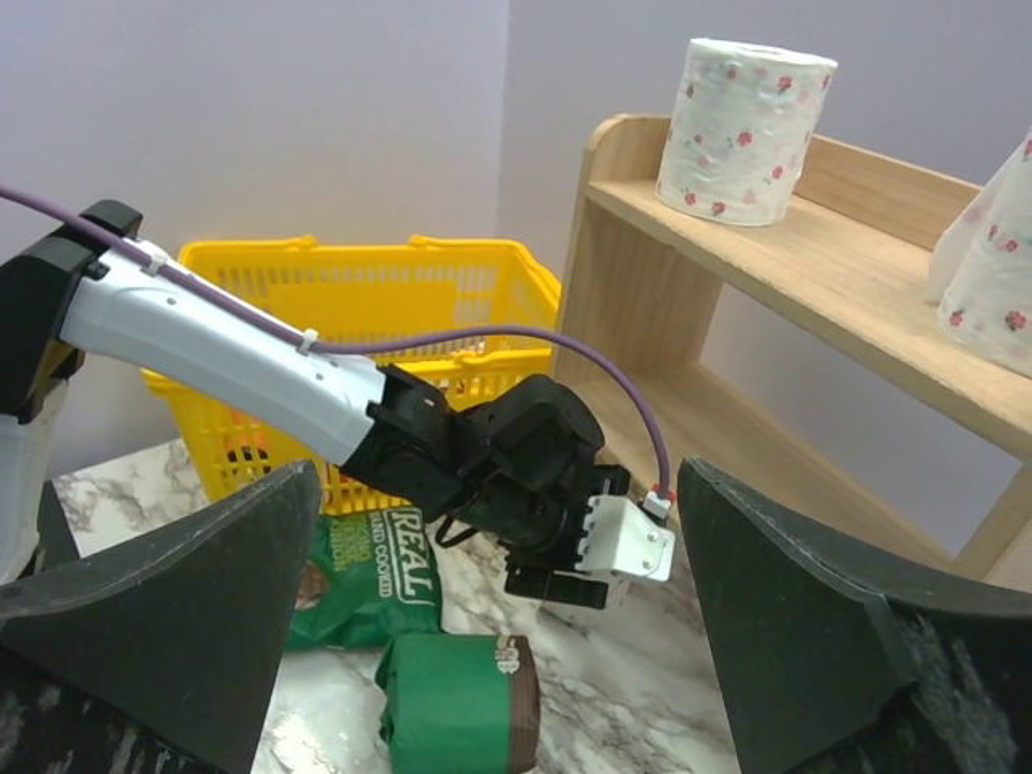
Q: A hand sweeping in sideways from the left side of the frame would come level with which one first, the roll located at x=750, y=100 or the dark green package located at x=371, y=584? Return JSON.
A: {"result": "the dark green package"}
Q: Pulled directly away from the camera, would the roll located at x=750, y=100 lead the way ahead of the dark green package located at x=371, y=584? Return JSON.
A: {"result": "no"}
Q: Facing the camera, which way do I nudge the roll located at x=750, y=100 so it gets nearer the dark green package located at x=371, y=584, my right or left? Return JSON.
A: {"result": "right"}
Q: Which is safer from a crop that removes the bottom part of the photo, the dark green package located at x=371, y=584 or the roll located at x=750, y=100? Return JSON.
A: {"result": "the roll"}
